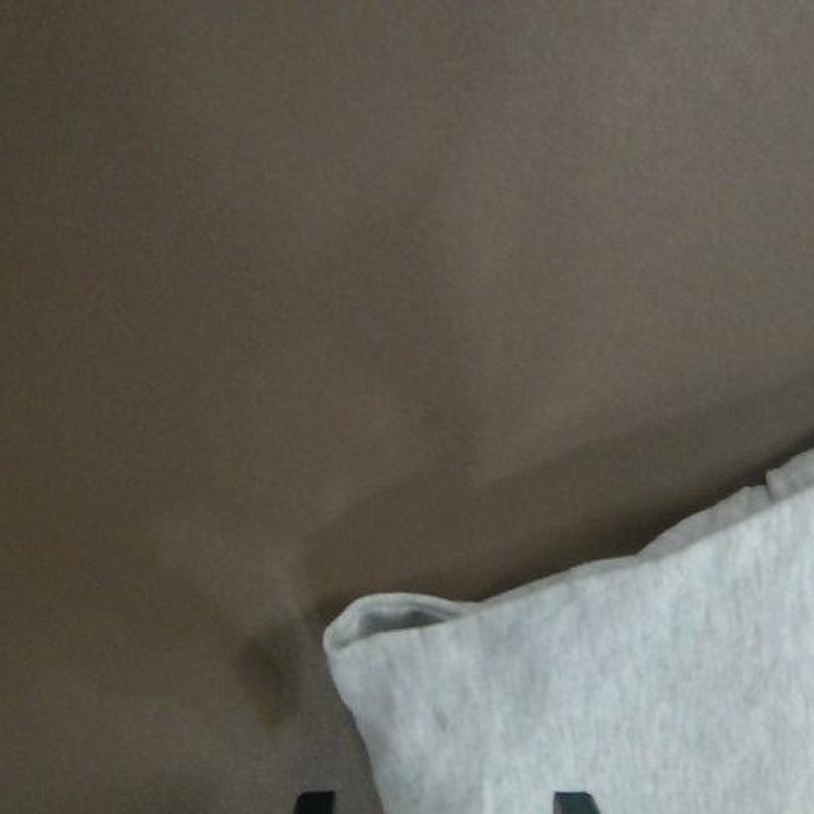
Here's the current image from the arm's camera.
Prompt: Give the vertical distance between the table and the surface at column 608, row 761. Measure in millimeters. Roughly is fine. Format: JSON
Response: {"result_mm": 16}

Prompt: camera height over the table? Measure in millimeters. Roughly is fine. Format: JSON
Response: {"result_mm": 152}

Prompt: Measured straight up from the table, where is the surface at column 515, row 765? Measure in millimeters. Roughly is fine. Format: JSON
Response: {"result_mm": 16}

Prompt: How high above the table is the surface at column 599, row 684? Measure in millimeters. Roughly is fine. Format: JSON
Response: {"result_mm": 16}

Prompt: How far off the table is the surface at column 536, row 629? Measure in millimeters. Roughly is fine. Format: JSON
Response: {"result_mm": 18}

